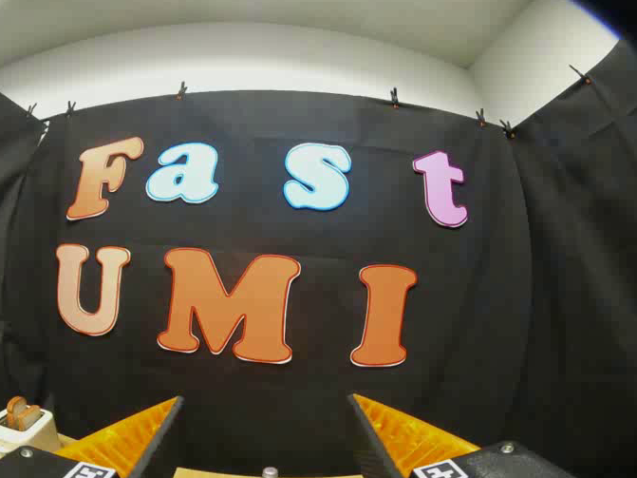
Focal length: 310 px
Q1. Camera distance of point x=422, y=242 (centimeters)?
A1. The camera is 82 centimeters from point x=422, y=242.

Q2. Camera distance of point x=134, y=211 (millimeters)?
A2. Estimated at 779 millimeters.

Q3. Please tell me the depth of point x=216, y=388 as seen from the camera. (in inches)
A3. Looks like 26 inches.

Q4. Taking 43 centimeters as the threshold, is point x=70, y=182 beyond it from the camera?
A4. yes

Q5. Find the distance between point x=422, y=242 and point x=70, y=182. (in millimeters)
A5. Close to 1128 millimeters.

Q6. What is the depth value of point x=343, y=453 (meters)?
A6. Approximately 0.64 meters.

